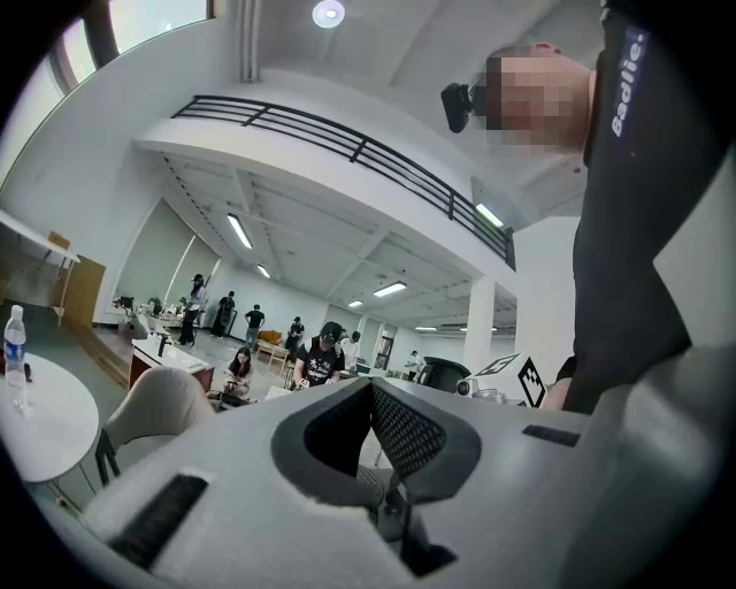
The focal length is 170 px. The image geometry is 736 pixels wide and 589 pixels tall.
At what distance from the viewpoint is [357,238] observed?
263.0 cm

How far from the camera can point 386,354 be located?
4740 mm

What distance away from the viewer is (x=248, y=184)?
1.798 meters

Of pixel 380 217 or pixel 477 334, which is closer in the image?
pixel 380 217

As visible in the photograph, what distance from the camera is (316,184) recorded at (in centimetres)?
144.1

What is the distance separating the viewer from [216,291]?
4.134m

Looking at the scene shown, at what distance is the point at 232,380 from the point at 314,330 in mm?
2915

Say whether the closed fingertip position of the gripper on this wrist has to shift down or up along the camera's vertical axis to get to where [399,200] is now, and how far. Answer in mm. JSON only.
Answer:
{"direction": "up", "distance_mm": 1057}

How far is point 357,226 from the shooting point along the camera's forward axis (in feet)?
7.681

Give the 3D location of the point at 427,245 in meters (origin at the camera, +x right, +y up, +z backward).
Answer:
(0.671, 0.554, -1.891)

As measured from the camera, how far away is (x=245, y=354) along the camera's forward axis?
2.042 metres

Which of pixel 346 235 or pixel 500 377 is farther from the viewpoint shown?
pixel 346 235

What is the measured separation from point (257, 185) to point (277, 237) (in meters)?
1.450

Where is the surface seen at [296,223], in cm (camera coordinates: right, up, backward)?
(-119.6, 116.2, -263.4)

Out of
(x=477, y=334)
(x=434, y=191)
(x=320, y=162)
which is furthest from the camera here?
(x=434, y=191)

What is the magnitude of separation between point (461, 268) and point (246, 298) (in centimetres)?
523.7

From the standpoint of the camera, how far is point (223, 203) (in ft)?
7.533

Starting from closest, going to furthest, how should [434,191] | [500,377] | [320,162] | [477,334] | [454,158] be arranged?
[500,377] < [320,162] < [477,334] < [434,191] < [454,158]

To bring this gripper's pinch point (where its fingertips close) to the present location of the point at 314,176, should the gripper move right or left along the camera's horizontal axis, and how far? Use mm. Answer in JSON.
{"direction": "left", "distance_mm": 515}

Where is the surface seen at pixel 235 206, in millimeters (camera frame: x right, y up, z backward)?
(-2295, 1509, -2370)

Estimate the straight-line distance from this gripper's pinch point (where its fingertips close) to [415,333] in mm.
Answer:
5106

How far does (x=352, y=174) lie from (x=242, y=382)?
296.3 cm

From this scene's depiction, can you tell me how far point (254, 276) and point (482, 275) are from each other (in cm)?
545.2

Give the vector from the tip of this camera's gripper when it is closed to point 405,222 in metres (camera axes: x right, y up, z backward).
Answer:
(0.369, 0.787, -1.576)

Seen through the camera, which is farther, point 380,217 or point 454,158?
point 454,158

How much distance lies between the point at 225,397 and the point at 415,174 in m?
4.034

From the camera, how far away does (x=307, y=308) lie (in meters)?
4.804
